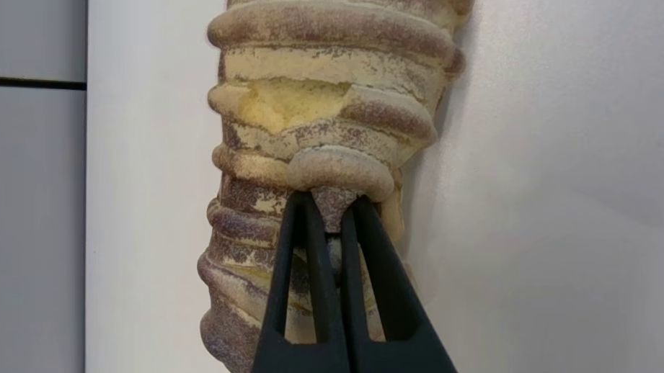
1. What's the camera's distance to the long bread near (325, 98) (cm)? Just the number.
11.0
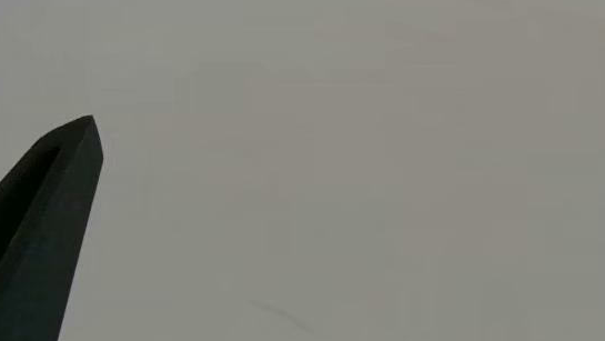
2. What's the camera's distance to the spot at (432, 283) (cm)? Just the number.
27.4
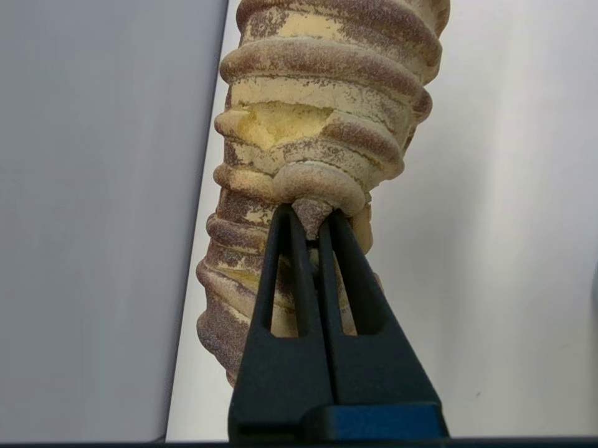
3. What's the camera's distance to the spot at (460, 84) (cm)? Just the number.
25.0
